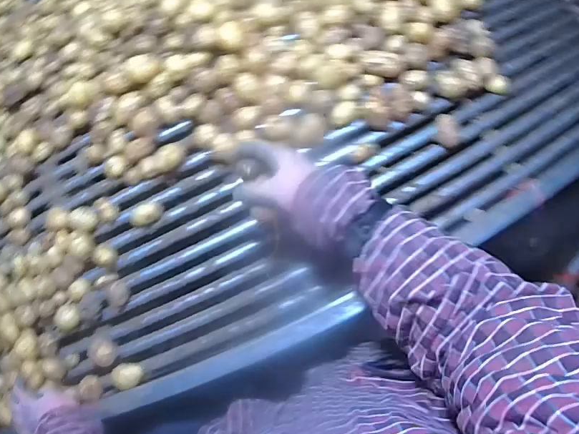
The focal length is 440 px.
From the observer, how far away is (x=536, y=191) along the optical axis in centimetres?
53.7

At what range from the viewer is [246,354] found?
1.762 ft

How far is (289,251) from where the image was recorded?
59.8 cm

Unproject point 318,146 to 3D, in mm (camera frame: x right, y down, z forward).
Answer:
(40, -97, 606)

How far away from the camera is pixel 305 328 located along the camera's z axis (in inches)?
20.96

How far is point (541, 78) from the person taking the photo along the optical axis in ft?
2.027

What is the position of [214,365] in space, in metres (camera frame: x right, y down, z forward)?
(-0.095, 0.193, 0.540)

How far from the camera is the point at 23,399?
19.97 inches

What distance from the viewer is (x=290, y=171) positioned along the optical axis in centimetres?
48.8

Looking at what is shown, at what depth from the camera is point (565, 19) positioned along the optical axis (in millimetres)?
651

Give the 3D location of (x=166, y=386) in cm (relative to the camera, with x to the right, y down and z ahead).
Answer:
(-16.0, 22.7, 53.6)

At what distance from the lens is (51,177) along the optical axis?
66.6cm
